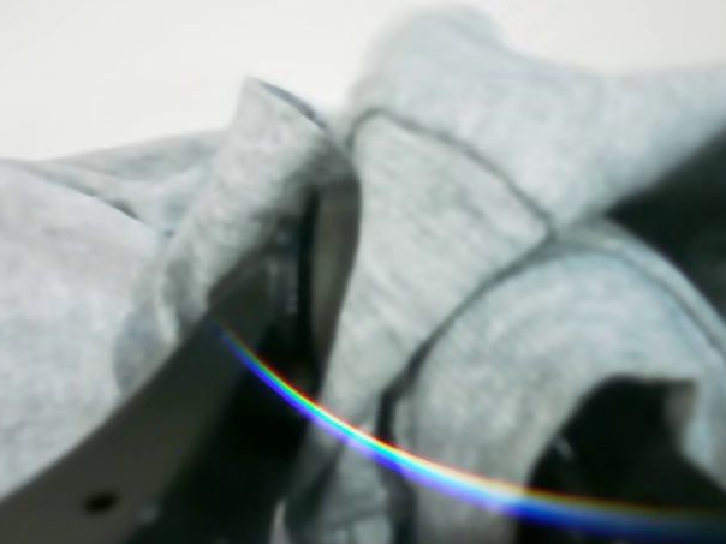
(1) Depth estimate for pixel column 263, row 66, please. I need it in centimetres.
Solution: About 24.0 centimetres
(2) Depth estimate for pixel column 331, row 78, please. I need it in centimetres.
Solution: About 24.6 centimetres
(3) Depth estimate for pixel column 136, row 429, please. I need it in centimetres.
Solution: About 7.1 centimetres
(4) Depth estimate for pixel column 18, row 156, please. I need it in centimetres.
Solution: About 21.4 centimetres
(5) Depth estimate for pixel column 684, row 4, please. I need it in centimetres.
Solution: About 30.2 centimetres
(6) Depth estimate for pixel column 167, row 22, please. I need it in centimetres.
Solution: About 23.3 centimetres
